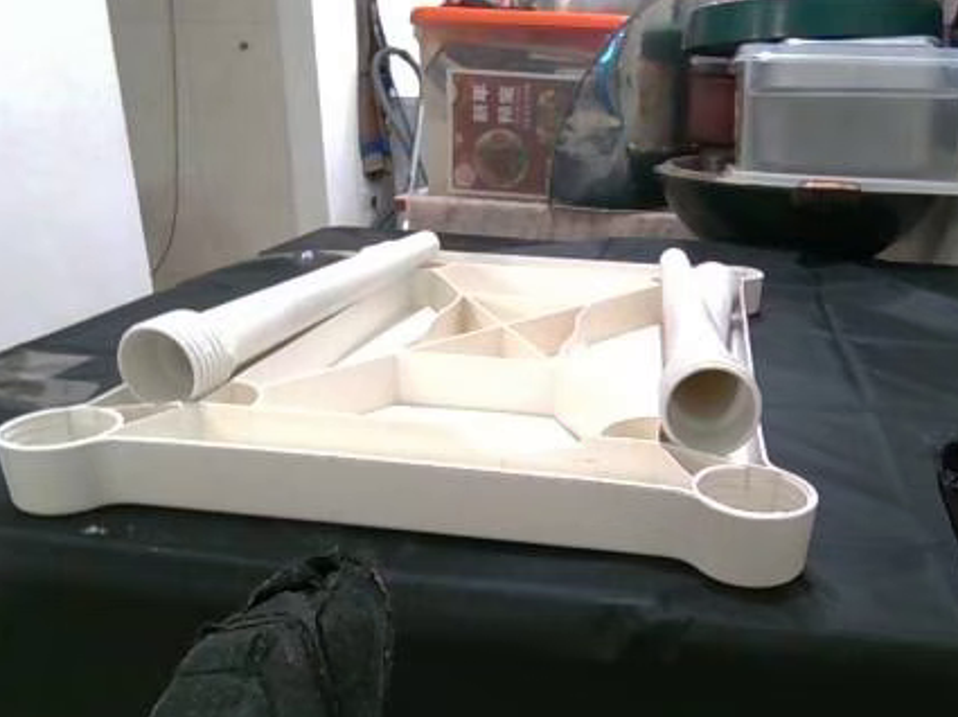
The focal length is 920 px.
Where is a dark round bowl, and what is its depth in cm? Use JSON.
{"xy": [803, 201], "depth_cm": 105.7}
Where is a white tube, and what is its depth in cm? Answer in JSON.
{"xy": [181, 352], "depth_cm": 45.7}
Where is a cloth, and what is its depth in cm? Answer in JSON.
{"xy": [832, 713], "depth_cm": 35.2}
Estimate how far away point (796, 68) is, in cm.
101.5
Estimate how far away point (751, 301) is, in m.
0.827
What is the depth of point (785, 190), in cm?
105.3
